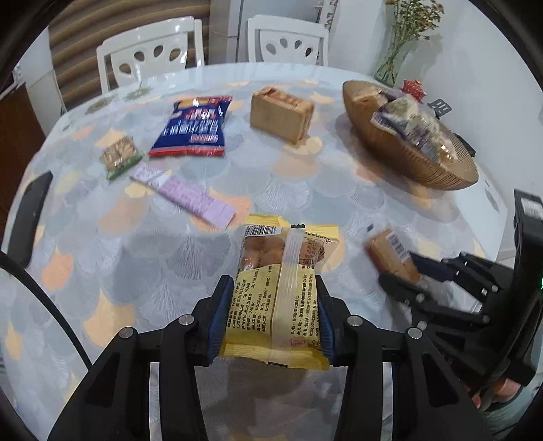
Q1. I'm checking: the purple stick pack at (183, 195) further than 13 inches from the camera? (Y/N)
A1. N

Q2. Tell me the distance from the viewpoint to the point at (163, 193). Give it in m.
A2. 0.17 metres

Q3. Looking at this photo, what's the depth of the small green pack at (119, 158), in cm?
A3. 18 centimetres

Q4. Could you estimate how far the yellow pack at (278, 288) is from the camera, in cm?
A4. 10 centimetres

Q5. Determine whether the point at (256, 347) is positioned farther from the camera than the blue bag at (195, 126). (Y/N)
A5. N

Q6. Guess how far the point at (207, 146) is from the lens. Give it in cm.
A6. 20 centimetres

